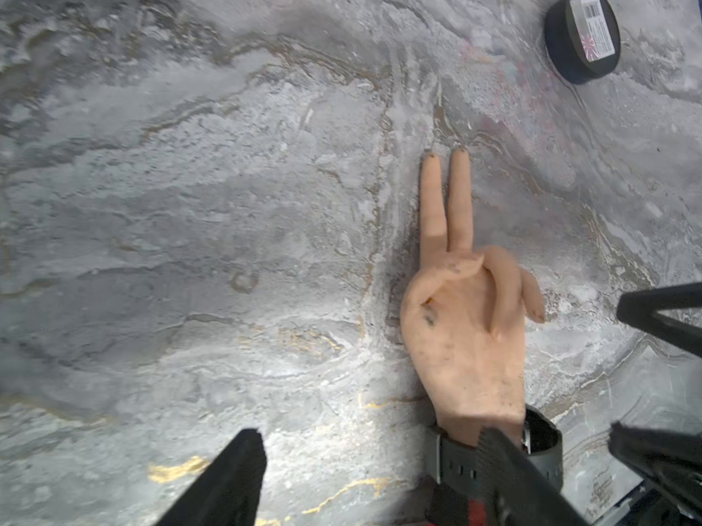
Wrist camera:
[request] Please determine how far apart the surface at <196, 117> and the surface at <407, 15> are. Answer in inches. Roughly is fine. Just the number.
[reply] 7
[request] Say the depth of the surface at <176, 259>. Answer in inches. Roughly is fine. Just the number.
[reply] 7
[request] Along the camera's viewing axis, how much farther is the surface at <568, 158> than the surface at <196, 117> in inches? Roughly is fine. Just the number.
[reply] 4
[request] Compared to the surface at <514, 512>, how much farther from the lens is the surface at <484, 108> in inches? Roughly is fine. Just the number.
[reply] 7
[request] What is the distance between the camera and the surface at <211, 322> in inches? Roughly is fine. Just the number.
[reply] 7
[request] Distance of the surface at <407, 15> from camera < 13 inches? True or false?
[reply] True
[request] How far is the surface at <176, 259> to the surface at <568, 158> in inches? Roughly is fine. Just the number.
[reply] 13
